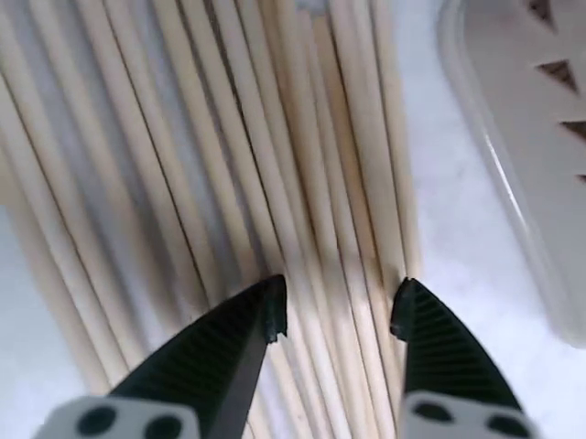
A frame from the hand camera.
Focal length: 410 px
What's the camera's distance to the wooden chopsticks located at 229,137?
0.12 m

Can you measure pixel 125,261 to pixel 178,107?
0.05 m

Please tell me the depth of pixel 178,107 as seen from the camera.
0.11 m

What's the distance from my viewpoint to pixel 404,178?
0.13 m

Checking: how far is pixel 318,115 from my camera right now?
0.12 m

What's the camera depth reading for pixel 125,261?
0.12 m

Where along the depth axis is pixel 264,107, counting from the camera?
0.12 m

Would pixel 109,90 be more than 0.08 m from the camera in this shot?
yes

